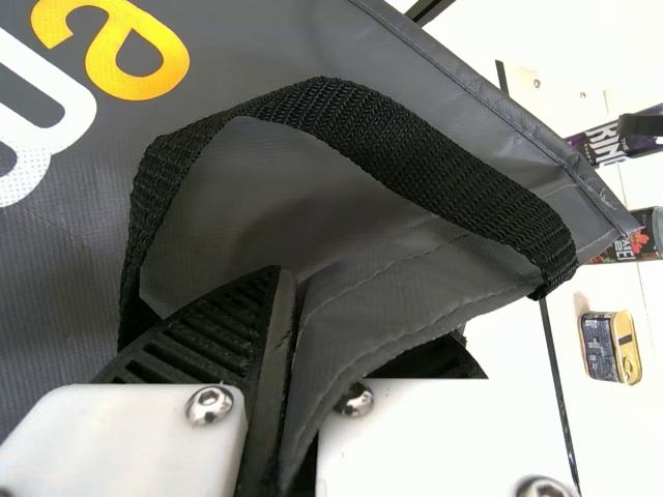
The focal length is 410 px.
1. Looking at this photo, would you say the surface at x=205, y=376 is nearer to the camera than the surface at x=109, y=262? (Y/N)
Y
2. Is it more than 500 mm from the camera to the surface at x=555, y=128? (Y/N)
Y
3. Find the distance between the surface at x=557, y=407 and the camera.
Roughly 513 mm.
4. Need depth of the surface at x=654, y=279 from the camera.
It's 687 mm away.
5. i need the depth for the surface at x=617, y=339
It's about 531 mm away.
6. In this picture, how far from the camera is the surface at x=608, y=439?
559 mm.
